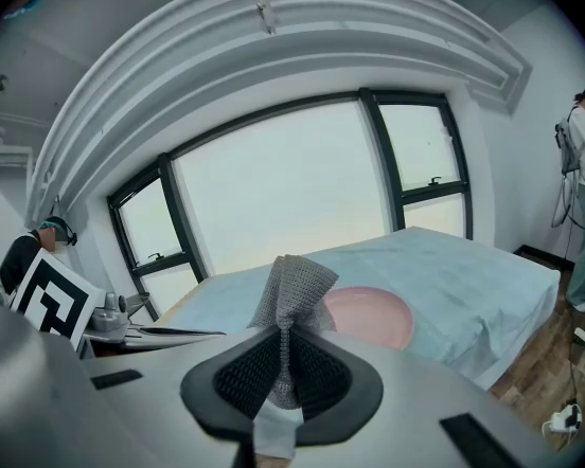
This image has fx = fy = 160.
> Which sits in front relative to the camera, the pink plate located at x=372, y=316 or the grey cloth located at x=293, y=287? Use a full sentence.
Weighing the pink plate located at x=372, y=316 against the grey cloth located at x=293, y=287 for camera distance, the nearer is the grey cloth.
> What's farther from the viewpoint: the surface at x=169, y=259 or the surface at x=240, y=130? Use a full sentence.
Seen from the camera, of the surface at x=169, y=259 and the surface at x=240, y=130 the further one is the surface at x=169, y=259.
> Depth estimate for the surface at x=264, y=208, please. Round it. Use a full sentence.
Along the camera's viewing axis, the surface at x=264, y=208 is 120 centimeters out.
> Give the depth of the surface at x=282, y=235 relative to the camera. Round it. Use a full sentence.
The depth at the surface at x=282, y=235 is 123 centimeters.
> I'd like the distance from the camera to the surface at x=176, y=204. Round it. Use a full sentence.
The depth at the surface at x=176, y=204 is 114 centimeters.
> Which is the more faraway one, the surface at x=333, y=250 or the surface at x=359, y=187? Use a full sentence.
Between the surface at x=333, y=250 and the surface at x=359, y=187, the more distant from the lens is the surface at x=359, y=187.
